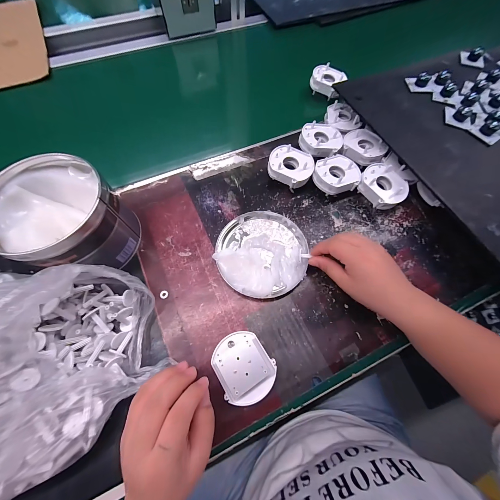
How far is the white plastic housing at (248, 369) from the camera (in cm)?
24.9
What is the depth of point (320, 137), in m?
0.359
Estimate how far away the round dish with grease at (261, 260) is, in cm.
31.2
